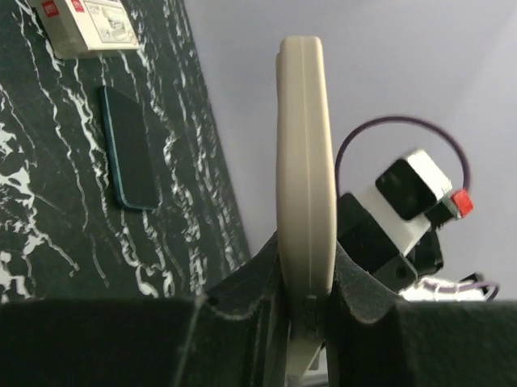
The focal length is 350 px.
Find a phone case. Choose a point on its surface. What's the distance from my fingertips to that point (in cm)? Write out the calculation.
Where the fingertips would meet: at (305, 238), depth: about 14.9 cm
Phone case: at (304, 161), depth: about 8.4 cm
Ahead = object depth - fingertip depth = 8.4 - 14.9 = -6.5 cm
Right of the fingertips: about 0.1 cm
Down from the fingertips: about -2.6 cm
Distance = sqrt(ahead^2 + right^2 + down^2) = sqrt((-6.5)^2 + 0.1^2 + (-2.6)^2) = 7.0 cm
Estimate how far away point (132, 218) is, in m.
0.397
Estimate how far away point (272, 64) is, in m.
0.757
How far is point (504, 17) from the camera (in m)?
0.695
